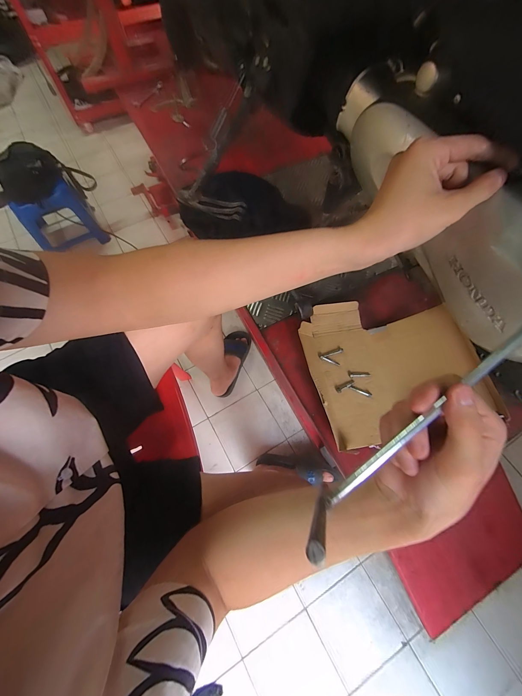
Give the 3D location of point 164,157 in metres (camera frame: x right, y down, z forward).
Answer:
(-0.256, -0.505, 0.709)

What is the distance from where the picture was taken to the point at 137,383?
0.516 m

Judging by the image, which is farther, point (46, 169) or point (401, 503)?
point (46, 169)

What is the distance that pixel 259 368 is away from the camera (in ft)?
3.231

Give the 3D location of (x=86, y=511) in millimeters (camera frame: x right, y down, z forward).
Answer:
(-186, 174, 285)

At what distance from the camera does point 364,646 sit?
0.719 metres

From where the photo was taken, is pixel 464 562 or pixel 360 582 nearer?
pixel 464 562

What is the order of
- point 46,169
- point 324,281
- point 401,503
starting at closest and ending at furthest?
point 401,503 → point 324,281 → point 46,169

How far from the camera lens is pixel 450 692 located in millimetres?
660

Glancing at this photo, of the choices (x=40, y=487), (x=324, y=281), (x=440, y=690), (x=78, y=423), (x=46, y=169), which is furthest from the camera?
(x=46, y=169)

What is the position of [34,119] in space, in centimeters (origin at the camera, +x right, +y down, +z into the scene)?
(-123.4, -124.1, 145.4)

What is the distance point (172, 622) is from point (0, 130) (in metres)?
2.320

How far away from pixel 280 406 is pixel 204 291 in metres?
0.745

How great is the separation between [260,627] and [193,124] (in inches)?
55.44

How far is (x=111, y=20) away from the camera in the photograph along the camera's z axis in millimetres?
801

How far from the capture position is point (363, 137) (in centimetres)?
32.1

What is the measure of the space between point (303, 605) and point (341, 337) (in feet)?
2.485

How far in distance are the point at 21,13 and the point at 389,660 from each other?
251.0 centimetres

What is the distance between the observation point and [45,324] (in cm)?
21.5

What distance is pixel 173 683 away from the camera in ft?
0.638

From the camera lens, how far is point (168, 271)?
0.252 meters

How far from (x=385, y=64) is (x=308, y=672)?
1.235 m
